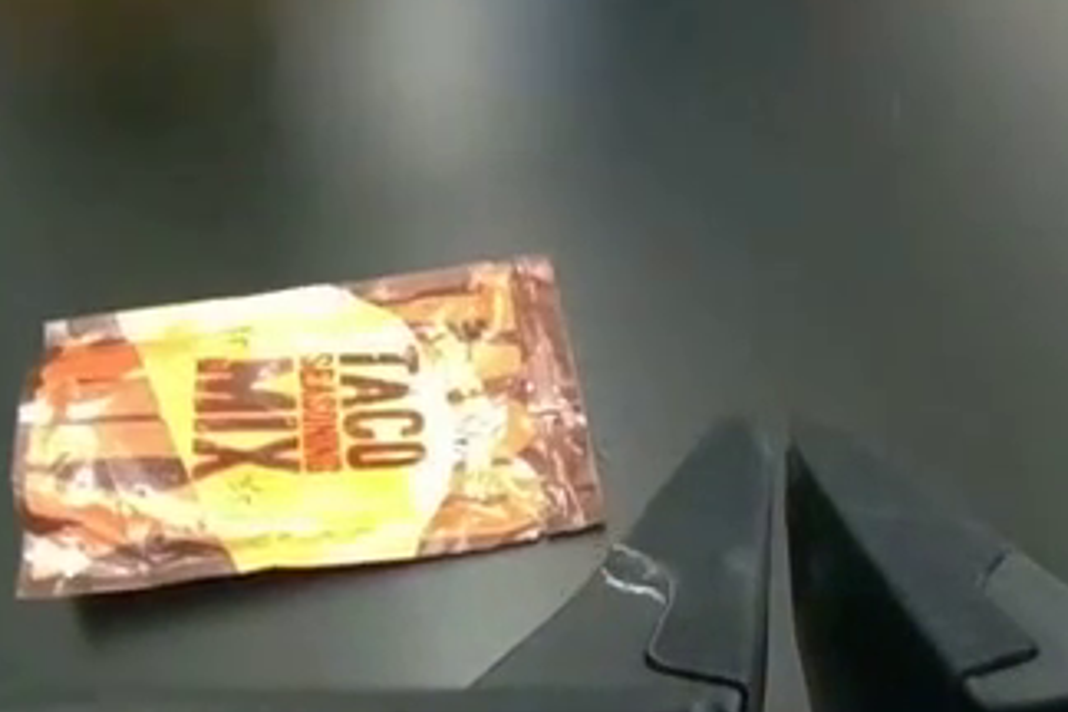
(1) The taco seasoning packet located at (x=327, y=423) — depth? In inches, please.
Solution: 10 inches
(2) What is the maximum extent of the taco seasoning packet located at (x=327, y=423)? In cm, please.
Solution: 12 centimeters
